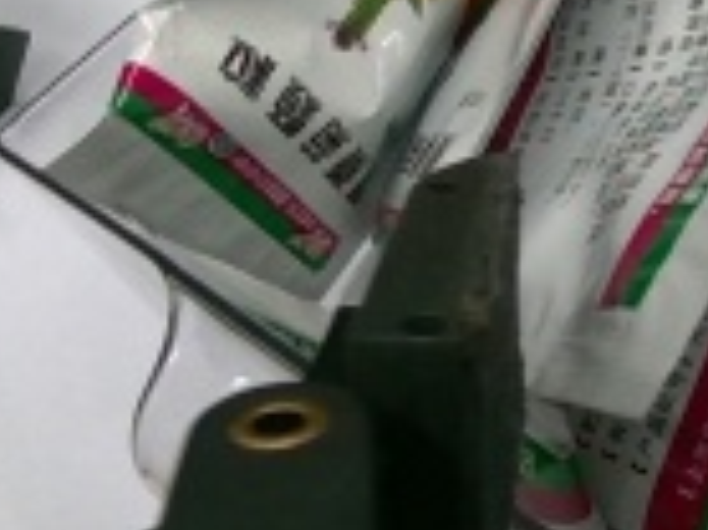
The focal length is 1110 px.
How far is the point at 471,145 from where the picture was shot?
14.6cm

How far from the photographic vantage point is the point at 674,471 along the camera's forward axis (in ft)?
0.41

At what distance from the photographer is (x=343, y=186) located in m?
0.17

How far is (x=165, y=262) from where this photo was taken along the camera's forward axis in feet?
0.40

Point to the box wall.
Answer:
(277,303)

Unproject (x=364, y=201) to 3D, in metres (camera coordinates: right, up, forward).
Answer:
(0.002, 0.010, 0.171)

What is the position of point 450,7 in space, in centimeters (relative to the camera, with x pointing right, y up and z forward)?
(1.4, 3.8, 16.2)

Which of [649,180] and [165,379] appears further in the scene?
[165,379]

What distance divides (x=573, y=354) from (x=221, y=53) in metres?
0.06

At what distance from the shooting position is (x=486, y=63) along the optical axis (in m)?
0.15

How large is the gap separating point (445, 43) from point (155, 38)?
43 mm

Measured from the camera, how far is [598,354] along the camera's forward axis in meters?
0.11

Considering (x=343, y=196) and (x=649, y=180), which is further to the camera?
(x=343, y=196)

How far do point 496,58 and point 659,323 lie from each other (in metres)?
0.06

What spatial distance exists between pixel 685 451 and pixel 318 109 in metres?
0.07

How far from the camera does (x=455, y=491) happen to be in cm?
7.4

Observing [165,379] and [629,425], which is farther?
[165,379]

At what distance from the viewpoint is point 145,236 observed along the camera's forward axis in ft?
0.43
